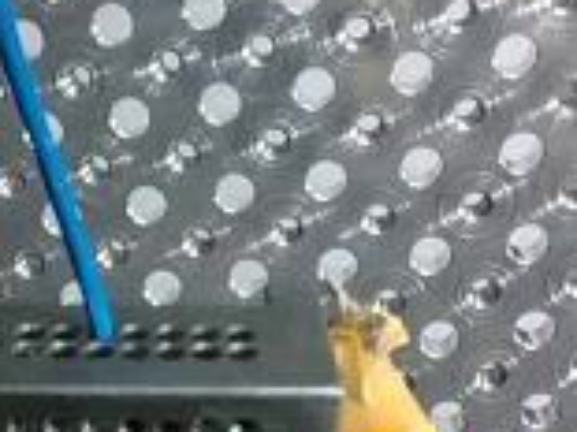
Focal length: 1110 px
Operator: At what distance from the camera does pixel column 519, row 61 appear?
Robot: Roughly 240 mm from the viewpoint.
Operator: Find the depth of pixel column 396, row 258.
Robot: 253 mm or so.
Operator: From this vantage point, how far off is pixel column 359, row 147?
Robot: 246 mm from the camera.
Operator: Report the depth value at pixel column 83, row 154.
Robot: Roughly 248 mm from the viewpoint.
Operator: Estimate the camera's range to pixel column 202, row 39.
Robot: Close to 240 mm.
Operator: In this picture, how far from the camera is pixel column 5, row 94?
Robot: Pixel column 5, row 94 sits about 245 mm away.
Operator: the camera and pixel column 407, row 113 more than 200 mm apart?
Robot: Yes.
